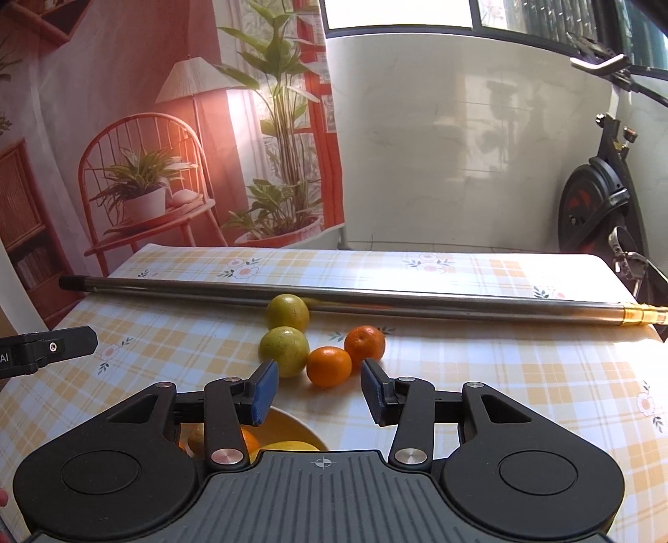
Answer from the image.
1. Does the width of the orange located at (x=328, y=364) fall short of 9 centimeters? Yes or no?
Yes.
2. In camera terms, the target is the yellow fruit located at (x=284, y=343): what left/right, up/down and forward/back move should the orange located at (x=328, y=364) make to get there?
3.9 centimeters to the left / 1.7 centimeters up / 0.8 centimeters forward.
